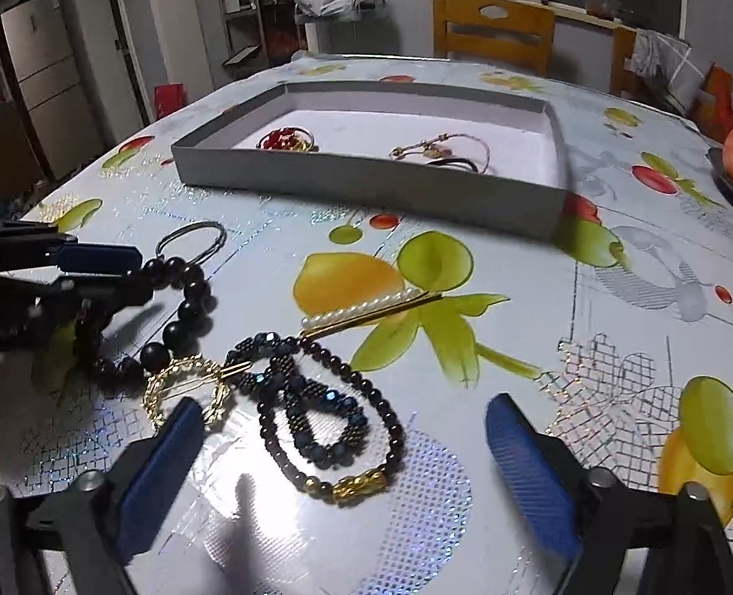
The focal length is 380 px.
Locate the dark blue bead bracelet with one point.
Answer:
(328, 419)

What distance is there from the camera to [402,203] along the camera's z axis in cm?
23.2

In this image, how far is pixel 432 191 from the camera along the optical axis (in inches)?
8.52

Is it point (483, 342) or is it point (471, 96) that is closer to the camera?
point (483, 342)

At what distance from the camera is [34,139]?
82.83 inches

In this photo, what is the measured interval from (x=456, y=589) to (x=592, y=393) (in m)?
0.10

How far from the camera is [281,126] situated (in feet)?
1.21

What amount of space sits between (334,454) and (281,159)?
0.19 m

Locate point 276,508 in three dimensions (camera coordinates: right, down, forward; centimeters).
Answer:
(-3.0, 7.3, 11.5)

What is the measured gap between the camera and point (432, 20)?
1120mm

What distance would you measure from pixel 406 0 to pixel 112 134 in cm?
286.8

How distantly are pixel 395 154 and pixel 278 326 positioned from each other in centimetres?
18.6

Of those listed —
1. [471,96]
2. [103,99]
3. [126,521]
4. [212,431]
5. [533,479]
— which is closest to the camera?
[126,521]

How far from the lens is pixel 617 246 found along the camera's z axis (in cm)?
20.8

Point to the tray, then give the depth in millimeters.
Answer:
(364, 178), 227 millimeters

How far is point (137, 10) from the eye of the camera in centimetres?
157.7

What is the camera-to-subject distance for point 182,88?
189.7cm

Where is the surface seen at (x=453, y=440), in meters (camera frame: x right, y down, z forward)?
(0.032, 0.053, 0.131)

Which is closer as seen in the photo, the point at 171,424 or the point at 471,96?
the point at 171,424
